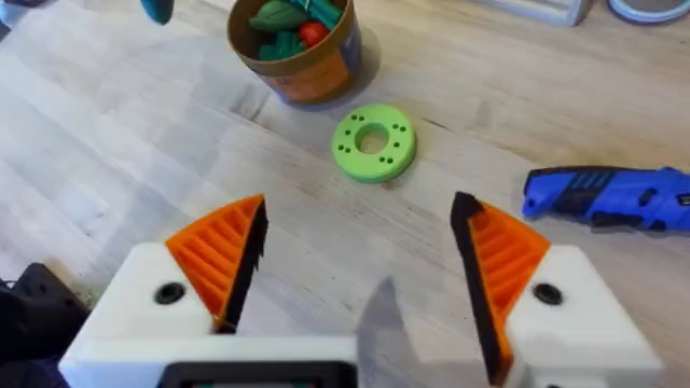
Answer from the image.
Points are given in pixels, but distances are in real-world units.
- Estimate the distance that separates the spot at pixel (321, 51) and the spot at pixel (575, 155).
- approx 263 millimetres
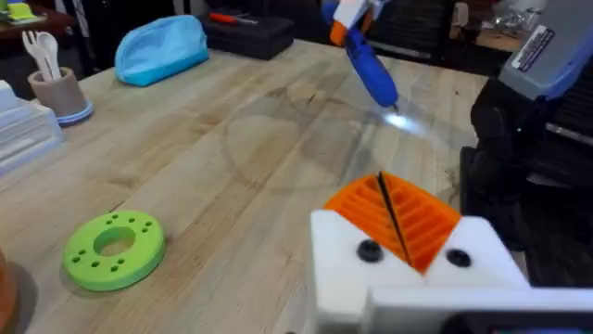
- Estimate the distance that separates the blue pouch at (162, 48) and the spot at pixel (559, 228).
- approx 1648 millimetres
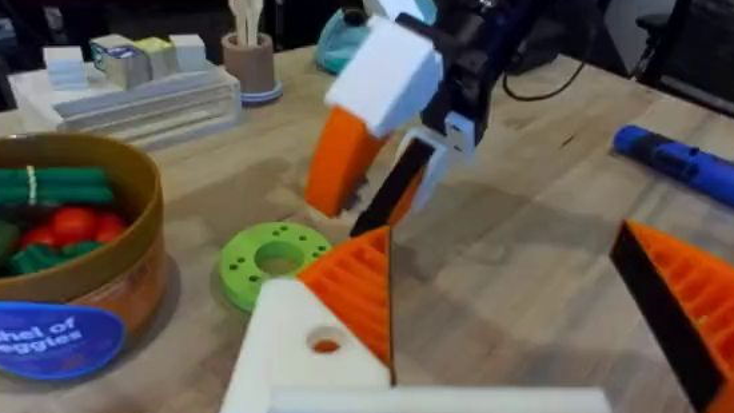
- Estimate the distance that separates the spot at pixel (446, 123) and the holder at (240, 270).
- approx 180 millimetres
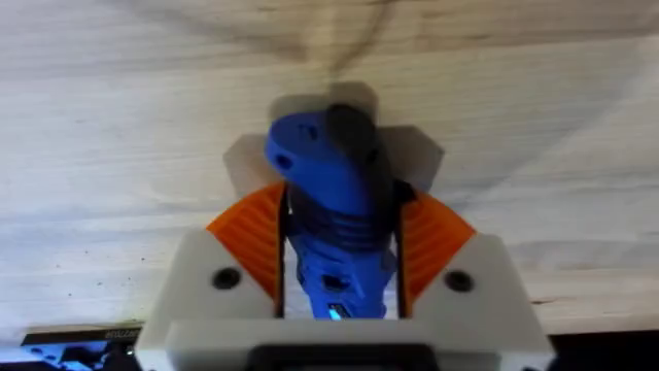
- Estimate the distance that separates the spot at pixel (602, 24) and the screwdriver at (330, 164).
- approx 115 millimetres
